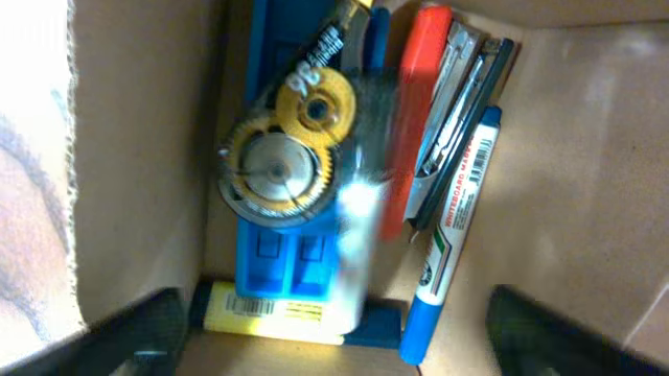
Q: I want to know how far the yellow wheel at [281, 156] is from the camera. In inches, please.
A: 4.9 in
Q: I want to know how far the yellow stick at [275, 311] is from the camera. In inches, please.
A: 7.1 in
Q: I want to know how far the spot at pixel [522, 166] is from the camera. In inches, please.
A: 5.4 in
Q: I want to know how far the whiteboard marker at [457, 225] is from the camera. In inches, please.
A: 6.5 in
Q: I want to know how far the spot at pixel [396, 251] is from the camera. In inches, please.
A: 7.5 in
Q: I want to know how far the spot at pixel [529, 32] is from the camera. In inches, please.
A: 5.5 in
